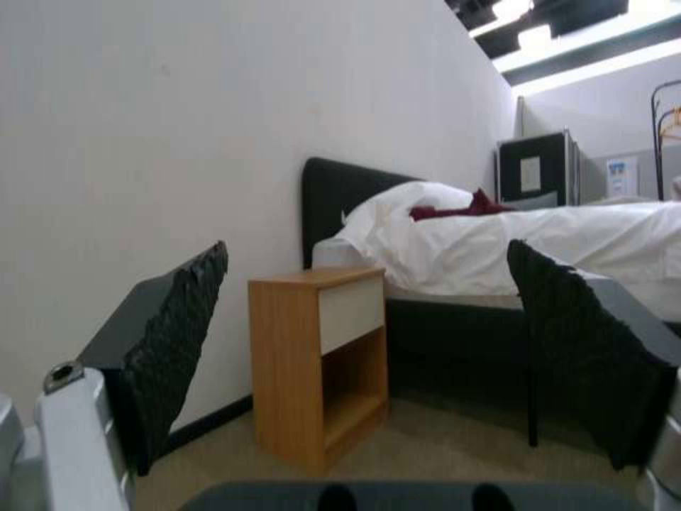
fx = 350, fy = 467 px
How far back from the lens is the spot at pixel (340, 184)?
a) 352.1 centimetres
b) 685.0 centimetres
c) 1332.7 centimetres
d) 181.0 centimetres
d
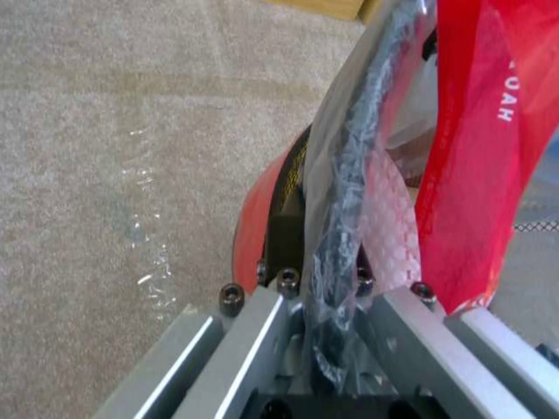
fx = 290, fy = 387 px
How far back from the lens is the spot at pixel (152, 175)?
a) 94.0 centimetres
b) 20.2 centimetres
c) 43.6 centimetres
c
